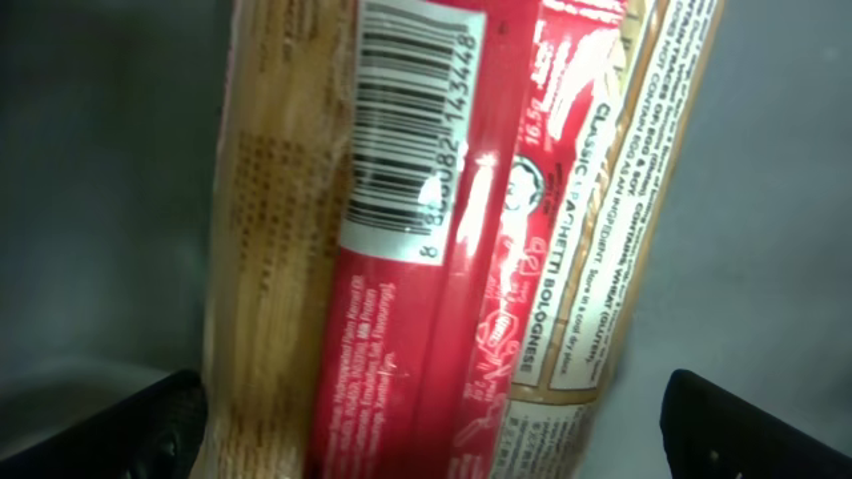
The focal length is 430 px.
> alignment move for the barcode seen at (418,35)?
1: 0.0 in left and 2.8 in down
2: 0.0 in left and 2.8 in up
2
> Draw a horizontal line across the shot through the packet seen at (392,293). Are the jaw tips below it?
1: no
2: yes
2
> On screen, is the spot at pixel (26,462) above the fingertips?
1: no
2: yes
1
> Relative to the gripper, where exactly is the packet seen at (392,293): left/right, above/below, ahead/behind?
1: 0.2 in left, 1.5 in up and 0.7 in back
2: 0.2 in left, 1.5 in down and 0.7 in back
1
